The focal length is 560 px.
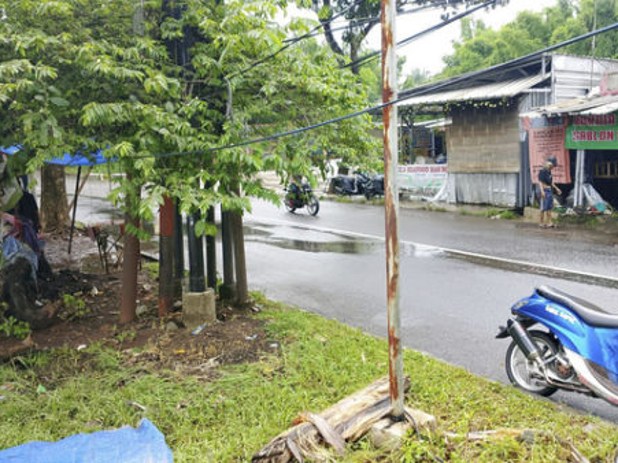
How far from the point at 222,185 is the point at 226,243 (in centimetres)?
170

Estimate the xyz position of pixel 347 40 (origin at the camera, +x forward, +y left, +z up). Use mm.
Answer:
(21013, -1424, 7109)

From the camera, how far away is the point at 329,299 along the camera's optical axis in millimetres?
8128

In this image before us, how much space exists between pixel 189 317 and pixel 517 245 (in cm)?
778

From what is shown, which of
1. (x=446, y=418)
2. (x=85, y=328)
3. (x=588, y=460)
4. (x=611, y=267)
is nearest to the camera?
(x=588, y=460)

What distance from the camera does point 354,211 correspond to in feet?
60.9

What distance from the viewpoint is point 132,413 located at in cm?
433

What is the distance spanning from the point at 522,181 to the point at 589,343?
13.1m

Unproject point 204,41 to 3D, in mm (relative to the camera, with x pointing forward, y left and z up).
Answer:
(6038, 1116, 2032)

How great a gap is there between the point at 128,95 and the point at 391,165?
3.07m

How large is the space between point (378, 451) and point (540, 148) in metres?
14.2

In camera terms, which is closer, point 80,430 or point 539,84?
point 80,430

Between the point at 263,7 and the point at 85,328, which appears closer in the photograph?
the point at 263,7

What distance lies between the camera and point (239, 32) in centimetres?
528

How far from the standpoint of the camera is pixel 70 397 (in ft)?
15.0

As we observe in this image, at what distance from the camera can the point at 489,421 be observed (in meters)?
4.08

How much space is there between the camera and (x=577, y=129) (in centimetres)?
1491

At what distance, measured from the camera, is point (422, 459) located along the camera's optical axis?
140 inches

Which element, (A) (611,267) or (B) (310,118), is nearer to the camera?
(B) (310,118)

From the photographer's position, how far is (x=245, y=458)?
12.1ft

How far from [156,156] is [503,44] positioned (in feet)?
110

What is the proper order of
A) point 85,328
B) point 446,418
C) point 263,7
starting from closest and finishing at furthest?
point 446,418
point 263,7
point 85,328

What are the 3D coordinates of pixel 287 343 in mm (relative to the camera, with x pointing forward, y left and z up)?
(5737, 224, -1135)
